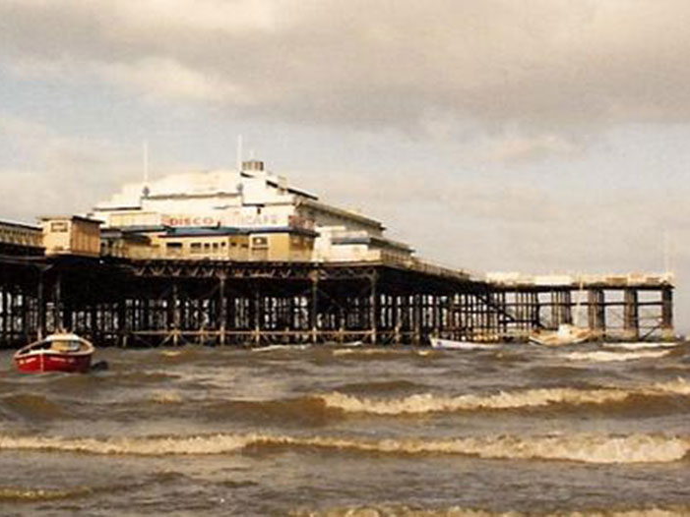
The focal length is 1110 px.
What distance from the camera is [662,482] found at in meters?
17.7

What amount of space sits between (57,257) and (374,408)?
162 ft

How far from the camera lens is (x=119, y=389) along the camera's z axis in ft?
120

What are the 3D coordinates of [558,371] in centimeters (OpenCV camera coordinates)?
(883, 466, 4566)

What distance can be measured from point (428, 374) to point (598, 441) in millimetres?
22124

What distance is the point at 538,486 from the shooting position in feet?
57.1

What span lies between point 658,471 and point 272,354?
46.6 metres

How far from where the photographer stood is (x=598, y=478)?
59.8ft

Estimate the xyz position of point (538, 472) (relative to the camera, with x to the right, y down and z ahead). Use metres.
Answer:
(3.32, 3.67, 18.92)

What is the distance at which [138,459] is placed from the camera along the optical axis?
20699 mm

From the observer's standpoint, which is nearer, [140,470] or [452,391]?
[140,470]

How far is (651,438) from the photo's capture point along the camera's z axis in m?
21.3

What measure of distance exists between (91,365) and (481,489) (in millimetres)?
33585

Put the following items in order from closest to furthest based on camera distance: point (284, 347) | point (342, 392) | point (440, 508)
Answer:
point (440, 508) → point (342, 392) → point (284, 347)

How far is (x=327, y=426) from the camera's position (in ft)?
85.8

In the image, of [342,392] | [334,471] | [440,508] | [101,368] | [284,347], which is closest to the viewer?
[440,508]

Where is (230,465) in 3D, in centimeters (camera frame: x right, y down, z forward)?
(-204, 369, 1978)

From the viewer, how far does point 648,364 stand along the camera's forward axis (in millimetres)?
53135

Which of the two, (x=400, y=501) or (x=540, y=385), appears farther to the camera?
(x=540, y=385)

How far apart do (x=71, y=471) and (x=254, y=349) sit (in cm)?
5624

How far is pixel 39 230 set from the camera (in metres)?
75.4

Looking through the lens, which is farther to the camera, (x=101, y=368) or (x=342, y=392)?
(x=101, y=368)

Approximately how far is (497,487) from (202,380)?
24261 millimetres
